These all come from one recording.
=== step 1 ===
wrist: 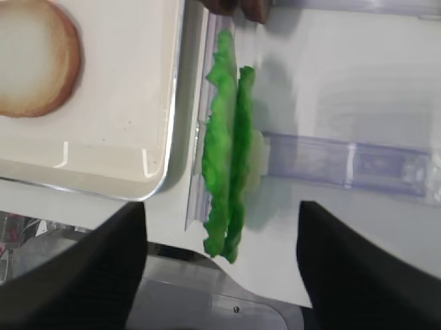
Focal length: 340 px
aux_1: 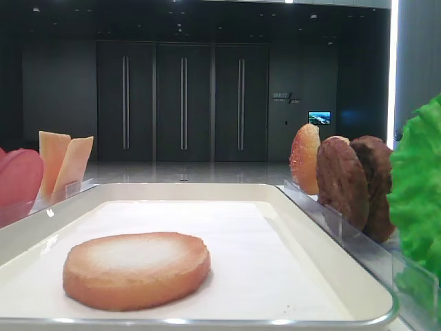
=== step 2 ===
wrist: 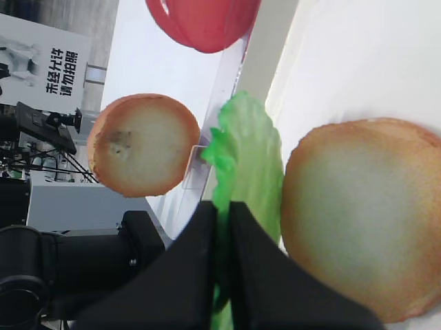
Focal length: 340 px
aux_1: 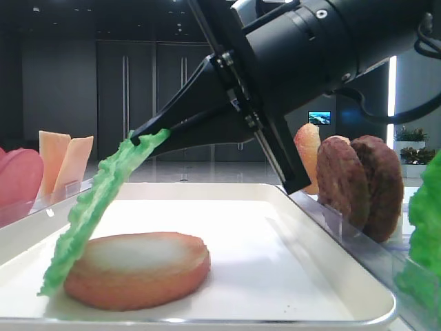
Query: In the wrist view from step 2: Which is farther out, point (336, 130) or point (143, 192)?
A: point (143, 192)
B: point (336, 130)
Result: A
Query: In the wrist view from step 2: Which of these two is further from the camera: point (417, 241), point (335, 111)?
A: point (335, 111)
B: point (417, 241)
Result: A
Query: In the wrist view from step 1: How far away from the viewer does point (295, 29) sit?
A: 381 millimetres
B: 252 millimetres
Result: B
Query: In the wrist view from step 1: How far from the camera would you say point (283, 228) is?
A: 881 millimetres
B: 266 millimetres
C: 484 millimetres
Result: B
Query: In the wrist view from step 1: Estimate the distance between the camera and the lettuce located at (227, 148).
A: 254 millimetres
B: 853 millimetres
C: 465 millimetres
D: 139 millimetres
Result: D
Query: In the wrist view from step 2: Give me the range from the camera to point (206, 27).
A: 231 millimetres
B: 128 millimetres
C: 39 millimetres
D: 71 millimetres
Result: A
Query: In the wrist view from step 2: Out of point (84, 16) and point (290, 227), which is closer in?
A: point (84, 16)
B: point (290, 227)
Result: B
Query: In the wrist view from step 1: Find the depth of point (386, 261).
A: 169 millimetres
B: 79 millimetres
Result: B
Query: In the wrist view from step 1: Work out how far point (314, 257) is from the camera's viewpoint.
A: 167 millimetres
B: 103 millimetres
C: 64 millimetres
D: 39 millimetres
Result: B
